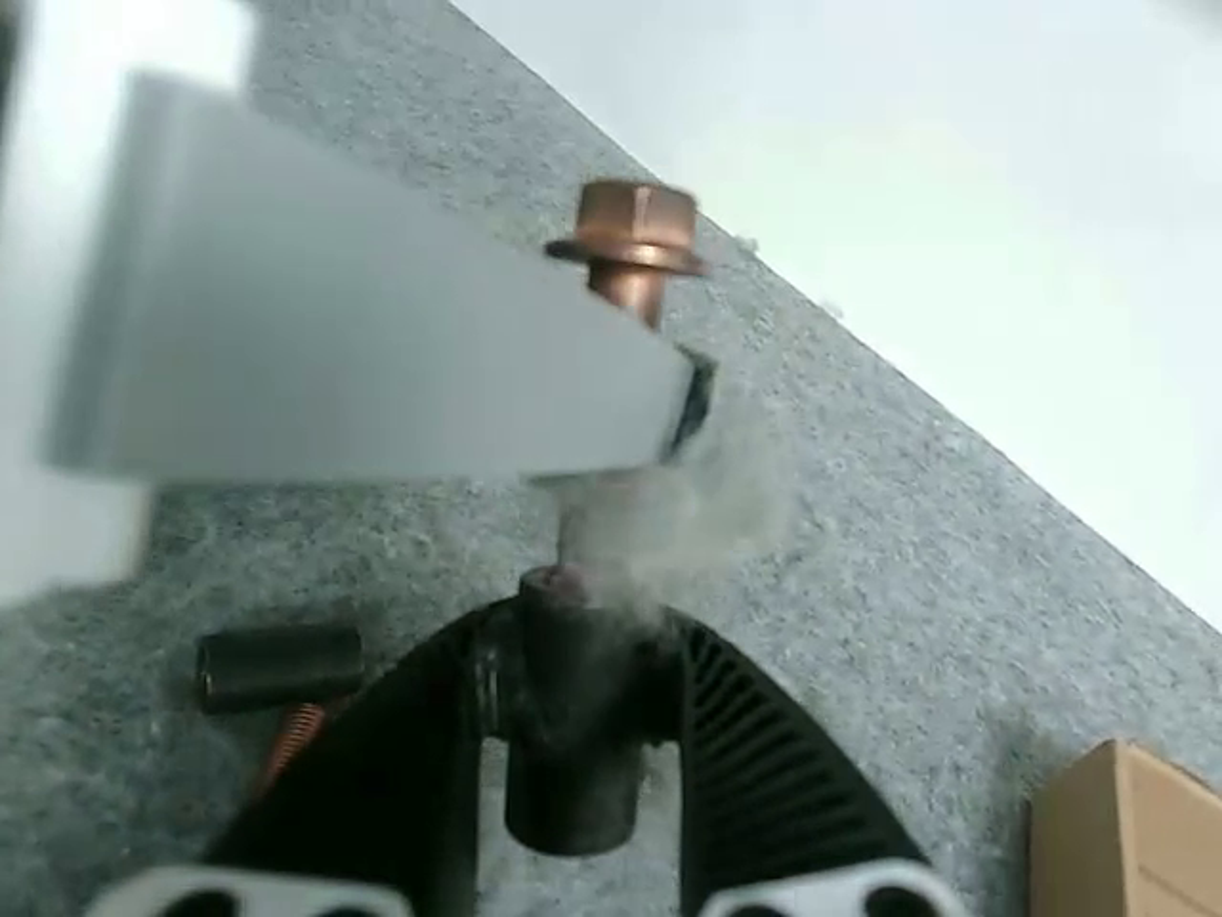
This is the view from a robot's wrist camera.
I'm about to grab the spare sleeve near [277, 669]. How wide is it (mm)? Answer in JSON.
Answer:
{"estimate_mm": 18}
Find which of the spare sleeve near [277, 669] and the black sleeve near [568, 767] lies farther from the camera. Answer in JSON.
Answer:
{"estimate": "spare sleeve"}
